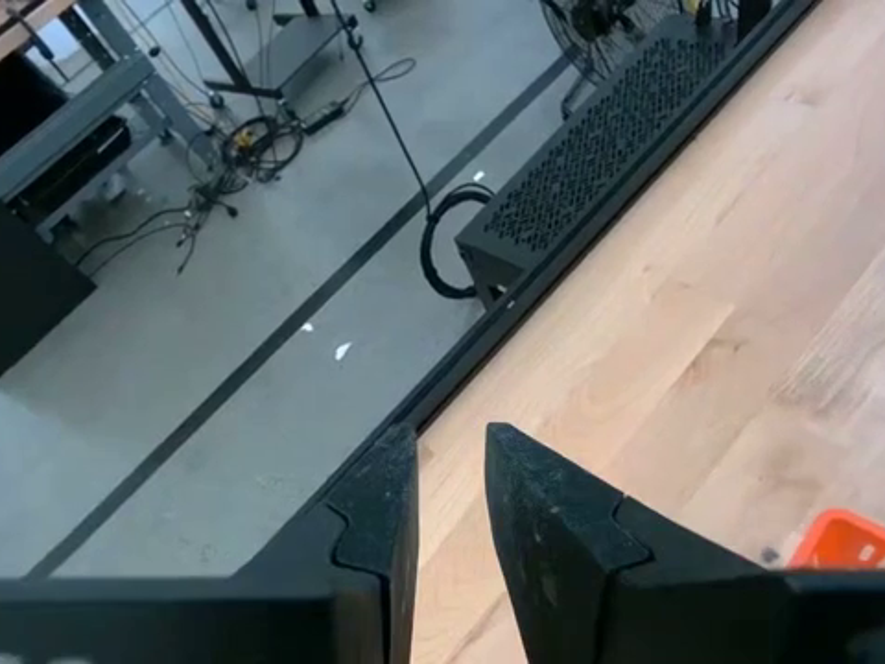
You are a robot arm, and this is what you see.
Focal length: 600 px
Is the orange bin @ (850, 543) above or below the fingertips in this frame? Below.
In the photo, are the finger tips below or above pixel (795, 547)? Above.
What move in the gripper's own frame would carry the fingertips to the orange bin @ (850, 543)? 18.7 centimeters to the right, 11.4 centimeters down, 11.2 centimeters forward.
